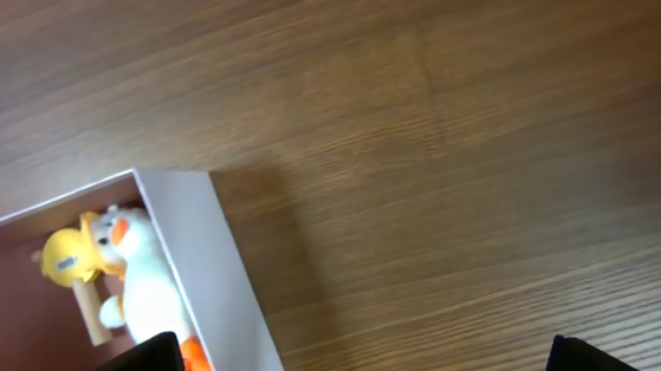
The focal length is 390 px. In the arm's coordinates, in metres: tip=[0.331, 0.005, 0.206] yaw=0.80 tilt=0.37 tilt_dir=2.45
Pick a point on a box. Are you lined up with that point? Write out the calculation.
Box: pixel (225, 284)
Spot straight below the gripper: (384, 238)
Gap right in the picture ≈ -0.117 m
Gap up in the picture ≈ -0.030 m
Picture right, in the arm's axes = (cos(yaw), sin(yaw)) = (cos(0.80), sin(0.80)) = (0.697, 0.717)
Picture up, in the arm's axes = (-sin(yaw), cos(yaw)) = (-0.717, 0.697)
Move = gap right · picture right + gap up · picture up = -0.117 · (0.697, 0.717) + (-0.030) · (-0.717, 0.697) = (-0.060, -0.105) m
New position = tip + move = (0.331, 0.005) + (-0.060, -0.105) = (0.271, -0.100) m
Length of the move = √((-0.060)² + (-0.105)²) = 0.121 m
Lined up (within 0.02 m)? 0.121 ≥ 0.02, so no
